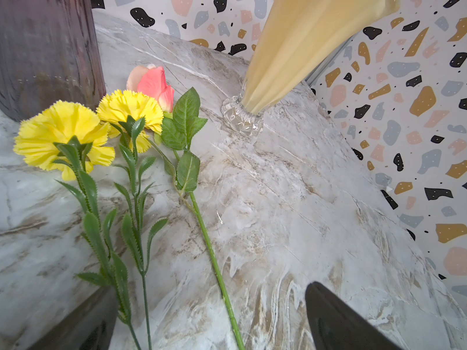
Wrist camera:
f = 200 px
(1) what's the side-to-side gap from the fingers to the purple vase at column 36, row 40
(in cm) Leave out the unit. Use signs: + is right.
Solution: -13.8
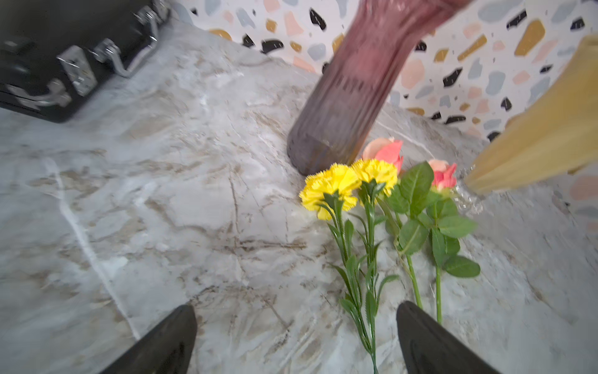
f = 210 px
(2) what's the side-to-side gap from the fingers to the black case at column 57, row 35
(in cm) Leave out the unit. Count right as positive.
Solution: -24.4
